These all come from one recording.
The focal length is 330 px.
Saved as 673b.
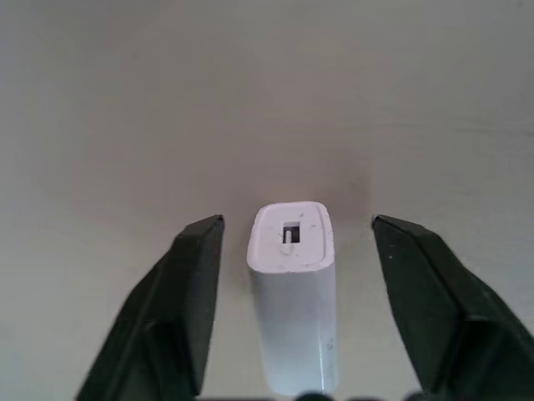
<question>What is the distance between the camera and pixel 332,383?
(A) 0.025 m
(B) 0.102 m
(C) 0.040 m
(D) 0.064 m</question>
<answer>(B)</answer>
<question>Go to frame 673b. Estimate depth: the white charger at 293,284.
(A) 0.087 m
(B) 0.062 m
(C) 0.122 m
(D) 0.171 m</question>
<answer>(A)</answer>
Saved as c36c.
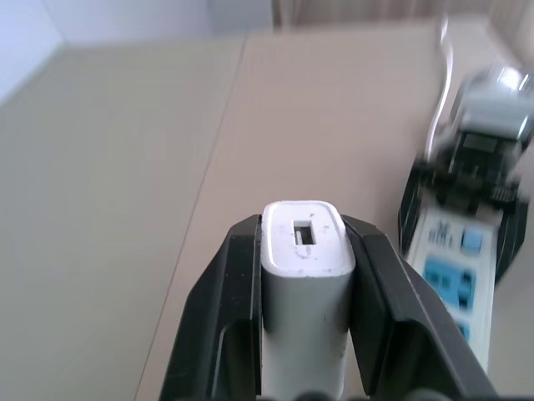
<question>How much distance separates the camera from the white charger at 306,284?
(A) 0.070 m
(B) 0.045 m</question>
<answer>(A)</answer>
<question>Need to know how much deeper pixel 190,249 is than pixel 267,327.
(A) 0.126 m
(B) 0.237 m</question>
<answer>(B)</answer>
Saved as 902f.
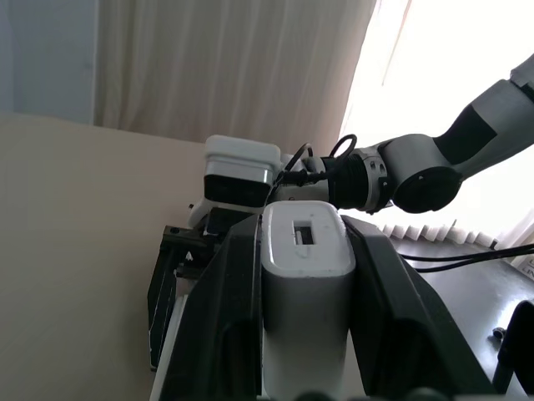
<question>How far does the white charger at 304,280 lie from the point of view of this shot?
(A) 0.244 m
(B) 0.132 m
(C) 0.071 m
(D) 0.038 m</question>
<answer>(C)</answer>
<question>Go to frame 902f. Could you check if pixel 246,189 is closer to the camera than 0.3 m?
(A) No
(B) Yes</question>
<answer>(B)</answer>
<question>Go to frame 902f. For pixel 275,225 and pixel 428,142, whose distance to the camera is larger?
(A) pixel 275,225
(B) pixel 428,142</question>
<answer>(B)</answer>
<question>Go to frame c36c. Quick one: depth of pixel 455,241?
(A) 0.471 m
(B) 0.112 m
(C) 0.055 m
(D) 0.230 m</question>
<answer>(D)</answer>
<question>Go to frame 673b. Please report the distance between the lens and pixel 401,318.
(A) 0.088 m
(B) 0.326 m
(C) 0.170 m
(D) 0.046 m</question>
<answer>(A)</answer>
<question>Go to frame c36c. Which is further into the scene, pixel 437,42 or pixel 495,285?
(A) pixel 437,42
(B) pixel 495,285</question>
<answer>(A)</answer>
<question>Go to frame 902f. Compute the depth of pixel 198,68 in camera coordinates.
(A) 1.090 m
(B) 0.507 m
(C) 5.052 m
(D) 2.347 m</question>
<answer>(A)</answer>
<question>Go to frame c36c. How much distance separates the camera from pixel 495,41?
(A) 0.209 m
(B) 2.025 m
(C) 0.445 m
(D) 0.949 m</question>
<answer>(C)</answer>
